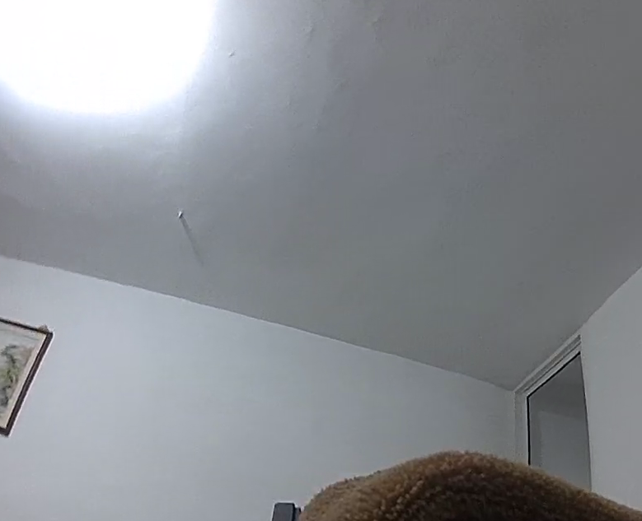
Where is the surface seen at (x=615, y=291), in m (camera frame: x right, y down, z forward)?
(1.510, 0.082, 2.305)

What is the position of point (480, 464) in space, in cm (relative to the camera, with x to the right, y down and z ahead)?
(3.2, 3.9, 9.0)

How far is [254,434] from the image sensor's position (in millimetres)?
2453

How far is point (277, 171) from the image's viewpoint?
7.053 ft

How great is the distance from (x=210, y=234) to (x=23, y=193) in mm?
1066

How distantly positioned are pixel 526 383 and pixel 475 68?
2099mm

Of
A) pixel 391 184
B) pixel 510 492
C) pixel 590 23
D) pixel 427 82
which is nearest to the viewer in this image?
pixel 510 492

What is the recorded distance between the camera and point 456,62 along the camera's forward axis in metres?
1.67

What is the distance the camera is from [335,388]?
2751 millimetres

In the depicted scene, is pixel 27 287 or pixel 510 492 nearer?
pixel 510 492

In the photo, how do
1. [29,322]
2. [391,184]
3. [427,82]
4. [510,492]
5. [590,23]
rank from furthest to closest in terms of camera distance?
[29,322]
[391,184]
[427,82]
[590,23]
[510,492]

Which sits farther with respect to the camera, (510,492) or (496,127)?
(496,127)

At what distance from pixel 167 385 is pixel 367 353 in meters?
1.17

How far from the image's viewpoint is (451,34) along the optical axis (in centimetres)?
159.7

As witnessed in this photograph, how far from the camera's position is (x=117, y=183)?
2.28 m

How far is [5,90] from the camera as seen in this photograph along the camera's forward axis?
6.237 feet

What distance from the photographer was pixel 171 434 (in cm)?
234.1

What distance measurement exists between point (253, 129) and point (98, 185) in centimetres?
86.4

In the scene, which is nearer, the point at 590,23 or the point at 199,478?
the point at 590,23

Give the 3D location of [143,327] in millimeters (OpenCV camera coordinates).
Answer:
(-988, 343, 2694)

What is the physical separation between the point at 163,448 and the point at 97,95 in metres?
1.69

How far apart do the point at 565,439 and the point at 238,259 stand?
6.666ft

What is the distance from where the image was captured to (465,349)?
2.87 metres
